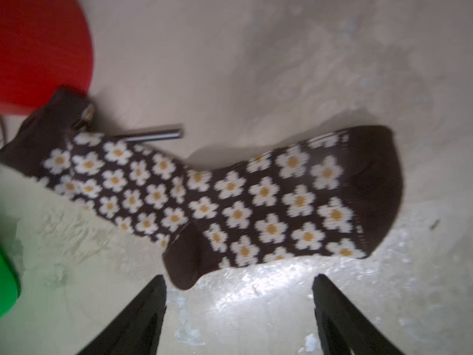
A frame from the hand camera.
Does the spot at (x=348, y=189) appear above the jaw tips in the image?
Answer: Yes
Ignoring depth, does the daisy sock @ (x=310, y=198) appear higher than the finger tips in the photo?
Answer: Yes
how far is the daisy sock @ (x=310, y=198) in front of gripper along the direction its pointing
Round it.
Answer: 2 in
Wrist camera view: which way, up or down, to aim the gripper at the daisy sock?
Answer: Up
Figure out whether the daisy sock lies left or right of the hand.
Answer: Right
